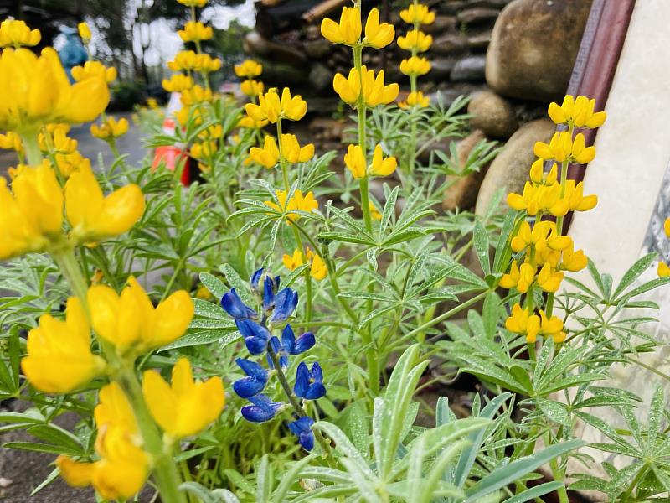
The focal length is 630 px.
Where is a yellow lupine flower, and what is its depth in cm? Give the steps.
Location: (138, 317)
Edges: (90, 313), (190, 322)
Span in pixels = √((190 − 90)² + (322 − 313)²) = 100 px
Actual span ≈ 2.9 cm
Depth = focal length × actual span / span in pixels = 630 × 2.9 / 100 = 18.3 cm
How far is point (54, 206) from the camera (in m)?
0.18
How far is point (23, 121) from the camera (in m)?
0.19
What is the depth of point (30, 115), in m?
0.19
